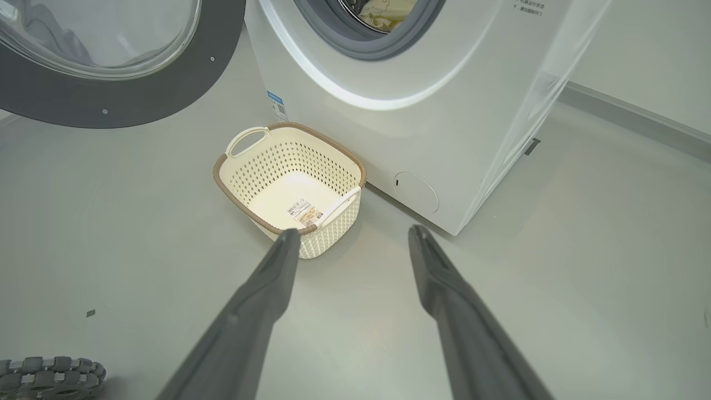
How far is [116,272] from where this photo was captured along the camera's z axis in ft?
1.918

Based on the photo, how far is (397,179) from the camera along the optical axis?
56.7cm

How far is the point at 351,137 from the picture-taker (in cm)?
58.5

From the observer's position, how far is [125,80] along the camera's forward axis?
0.436 metres

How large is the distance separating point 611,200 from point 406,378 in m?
0.626

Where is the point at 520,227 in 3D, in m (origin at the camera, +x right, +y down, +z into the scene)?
(0.360, 0.062, 0.600)

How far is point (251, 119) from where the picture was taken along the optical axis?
0.884 metres

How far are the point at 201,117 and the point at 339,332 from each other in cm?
81.1

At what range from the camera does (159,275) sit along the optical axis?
57.3 cm

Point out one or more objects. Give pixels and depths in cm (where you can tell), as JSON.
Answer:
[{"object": "clothes", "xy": [389, 13], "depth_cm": 53.8}, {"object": "drum", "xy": [346, 5]}]

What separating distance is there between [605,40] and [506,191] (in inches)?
19.07

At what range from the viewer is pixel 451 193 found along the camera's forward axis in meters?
0.487

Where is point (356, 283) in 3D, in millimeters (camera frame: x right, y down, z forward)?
(3, 162, 535)

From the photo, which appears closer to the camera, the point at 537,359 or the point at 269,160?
the point at 537,359

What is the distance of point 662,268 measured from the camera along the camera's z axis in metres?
0.533

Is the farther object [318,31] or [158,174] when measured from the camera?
[158,174]

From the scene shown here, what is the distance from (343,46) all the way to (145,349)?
650 mm

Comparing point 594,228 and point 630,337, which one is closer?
point 630,337
